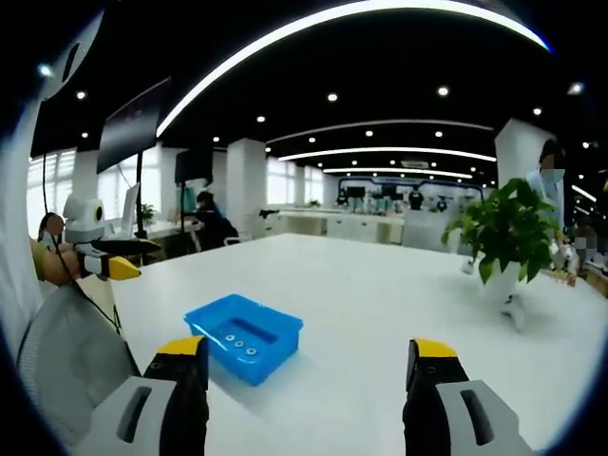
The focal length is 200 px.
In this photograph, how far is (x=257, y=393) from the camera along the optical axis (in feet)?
0.65

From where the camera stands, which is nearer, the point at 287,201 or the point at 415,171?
the point at 415,171

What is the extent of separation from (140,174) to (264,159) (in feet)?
12.16

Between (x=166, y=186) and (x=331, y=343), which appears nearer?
(x=331, y=343)

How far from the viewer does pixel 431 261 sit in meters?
0.76

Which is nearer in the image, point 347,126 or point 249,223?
point 347,126

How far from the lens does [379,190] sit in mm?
5166

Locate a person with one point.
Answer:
[207, 223]

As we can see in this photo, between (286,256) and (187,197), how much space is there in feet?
4.88

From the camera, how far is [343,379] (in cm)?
22.7

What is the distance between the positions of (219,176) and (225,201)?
657 mm

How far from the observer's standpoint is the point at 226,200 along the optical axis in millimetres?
4125

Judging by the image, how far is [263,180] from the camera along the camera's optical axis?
419.7cm

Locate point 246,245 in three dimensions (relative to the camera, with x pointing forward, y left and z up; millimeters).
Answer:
(1019, 314, -15)

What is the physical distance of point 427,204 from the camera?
4.51 m

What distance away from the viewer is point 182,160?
1.62 m

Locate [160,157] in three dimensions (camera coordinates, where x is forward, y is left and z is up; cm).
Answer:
(313.5, 310.0, 181.1)

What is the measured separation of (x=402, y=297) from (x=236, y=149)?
427.1 centimetres
